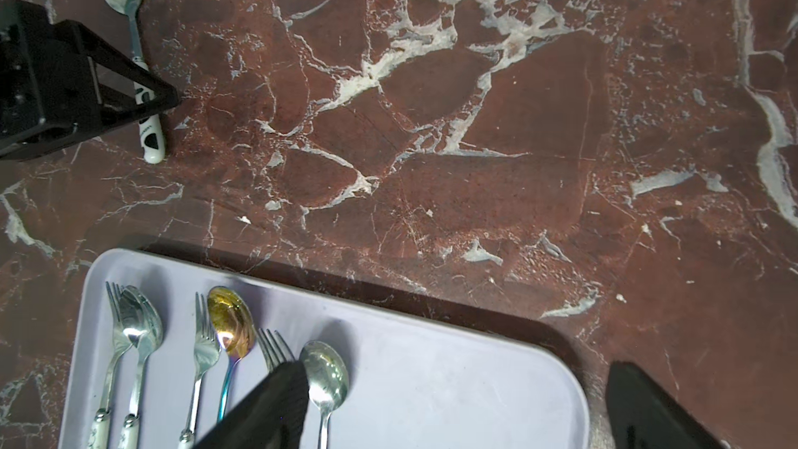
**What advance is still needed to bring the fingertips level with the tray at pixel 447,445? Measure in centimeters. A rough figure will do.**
7 centimeters

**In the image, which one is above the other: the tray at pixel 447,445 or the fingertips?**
the fingertips

